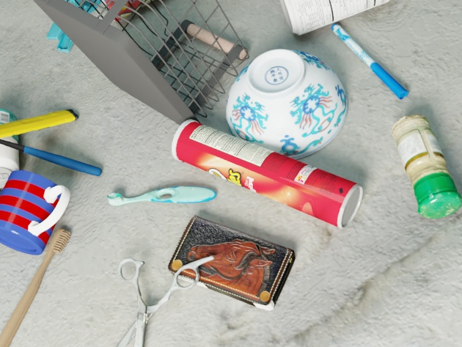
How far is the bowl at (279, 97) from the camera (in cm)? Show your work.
Opposite edges: (226, 103), (348, 103)
Actual size across the view ≈ 14.0 cm
Size in the image = 348 - 226 = 122 px
Focal length ≈ 670 px
Distance = focal length × actual size / size in the image = 670 × 14.0 / 122 = 76.9 cm
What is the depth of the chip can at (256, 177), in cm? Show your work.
Opposite edges: (174, 136), (358, 210)
Actual size across the view ≈ 21.8 cm
Size in the image = √((358 - 174)² + (210 - 136)²) = 198 px
Distance = focal length × actual size / size in the image = 670 × 21.8 / 198 = 73.8 cm
